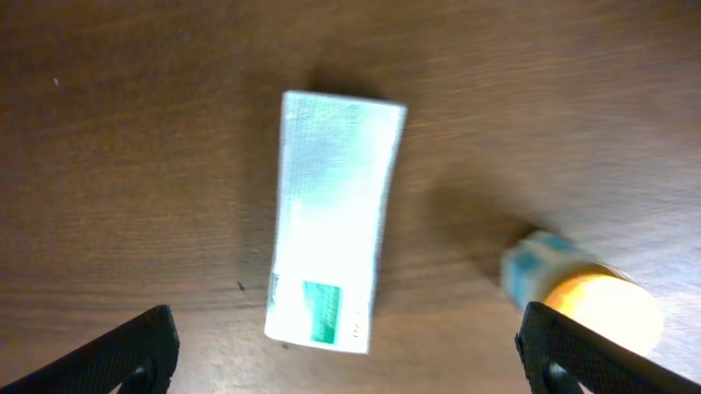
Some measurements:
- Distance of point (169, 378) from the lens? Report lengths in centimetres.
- It's 9.2 centimetres away.
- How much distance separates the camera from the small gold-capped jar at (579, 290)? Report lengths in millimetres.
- 135 millimetres or so.
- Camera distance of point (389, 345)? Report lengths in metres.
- The camera is 0.204 metres from point (389, 345).
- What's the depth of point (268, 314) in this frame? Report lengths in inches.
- I'd say 7.1 inches.
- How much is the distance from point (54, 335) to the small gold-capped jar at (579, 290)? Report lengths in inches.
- Around 11.9 inches.
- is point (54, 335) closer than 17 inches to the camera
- yep
